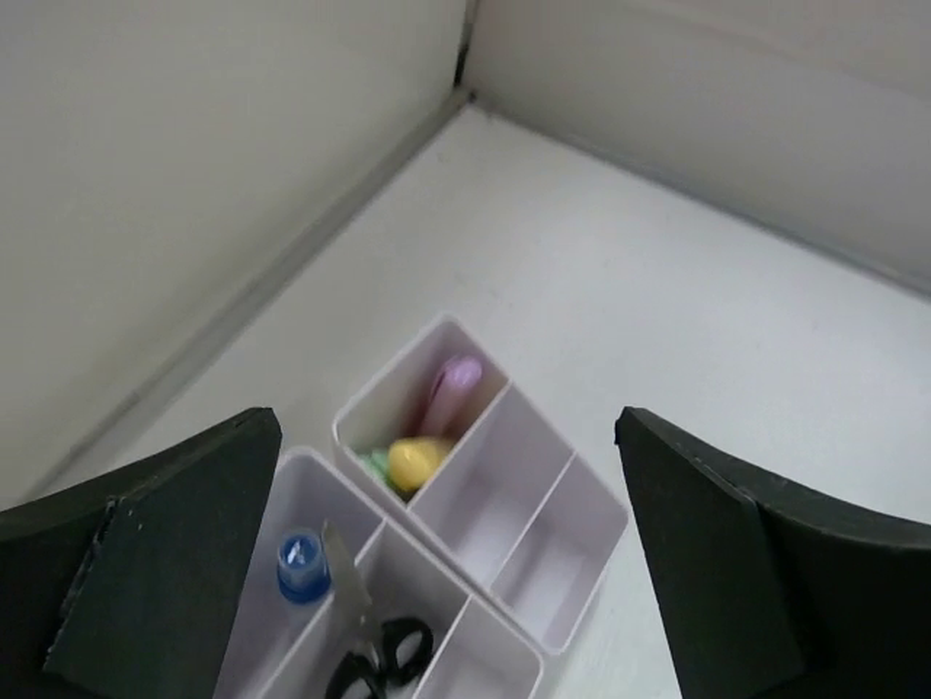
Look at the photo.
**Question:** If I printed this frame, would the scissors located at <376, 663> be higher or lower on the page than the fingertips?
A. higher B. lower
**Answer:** B. lower

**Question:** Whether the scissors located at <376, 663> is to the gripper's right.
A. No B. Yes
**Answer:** A. No

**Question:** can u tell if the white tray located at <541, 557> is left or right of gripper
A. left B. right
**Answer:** B. right

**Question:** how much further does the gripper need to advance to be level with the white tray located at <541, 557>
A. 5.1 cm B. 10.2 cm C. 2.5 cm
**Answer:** A. 5.1 cm

